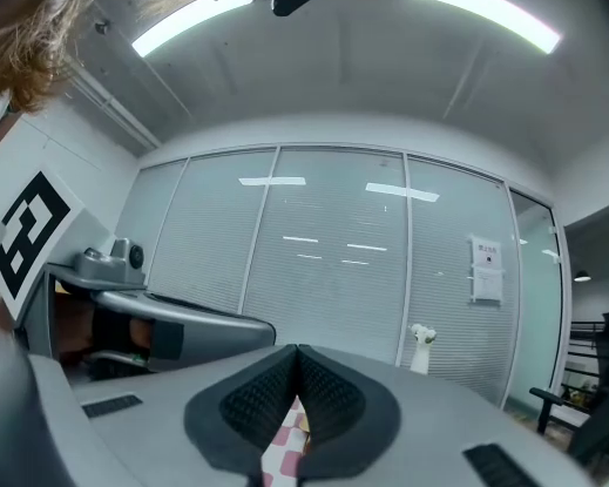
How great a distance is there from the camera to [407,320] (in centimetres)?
94.8

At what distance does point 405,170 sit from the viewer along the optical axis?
1254 mm

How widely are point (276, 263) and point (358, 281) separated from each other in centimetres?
55.9

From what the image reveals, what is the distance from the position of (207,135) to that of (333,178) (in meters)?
1.64

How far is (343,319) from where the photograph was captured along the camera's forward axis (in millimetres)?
1022

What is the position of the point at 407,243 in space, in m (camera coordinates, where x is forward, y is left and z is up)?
(1.092, -0.690, 0.009)

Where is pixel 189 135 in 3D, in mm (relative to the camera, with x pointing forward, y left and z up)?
(1871, 1457, 1416)

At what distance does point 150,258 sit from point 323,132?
203.1 cm

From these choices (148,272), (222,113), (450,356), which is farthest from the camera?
(222,113)

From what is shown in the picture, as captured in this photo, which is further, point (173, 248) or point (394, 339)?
point (173, 248)

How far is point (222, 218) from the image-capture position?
1.38 m

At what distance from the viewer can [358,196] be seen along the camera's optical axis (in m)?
1.25

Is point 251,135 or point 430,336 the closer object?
point 430,336

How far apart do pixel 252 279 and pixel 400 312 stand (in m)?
1.00

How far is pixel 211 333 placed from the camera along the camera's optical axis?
3.09 inches

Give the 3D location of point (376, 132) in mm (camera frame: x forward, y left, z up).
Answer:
(1408, -636, 1008)

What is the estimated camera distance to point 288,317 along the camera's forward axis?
1077mm

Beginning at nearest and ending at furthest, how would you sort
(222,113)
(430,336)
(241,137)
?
(430,336) < (241,137) < (222,113)

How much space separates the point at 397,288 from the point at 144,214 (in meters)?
2.55

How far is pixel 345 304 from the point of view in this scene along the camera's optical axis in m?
1.05

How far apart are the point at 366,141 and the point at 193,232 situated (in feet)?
5.54

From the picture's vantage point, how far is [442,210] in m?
1.12

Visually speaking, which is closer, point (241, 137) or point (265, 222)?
point (265, 222)
